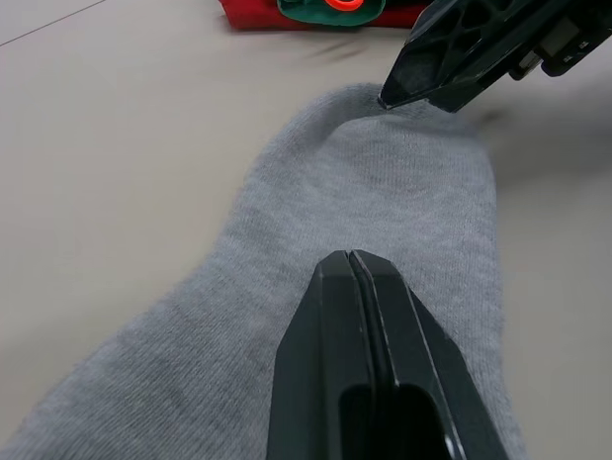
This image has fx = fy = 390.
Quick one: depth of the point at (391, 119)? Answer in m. 0.152 meters
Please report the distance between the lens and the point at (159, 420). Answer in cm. 6.9 centimeters
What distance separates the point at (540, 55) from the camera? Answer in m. 0.141 meters
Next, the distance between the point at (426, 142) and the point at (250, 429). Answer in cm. 11.1 centimeters
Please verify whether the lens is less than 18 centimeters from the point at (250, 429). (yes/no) yes
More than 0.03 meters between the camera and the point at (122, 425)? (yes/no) yes
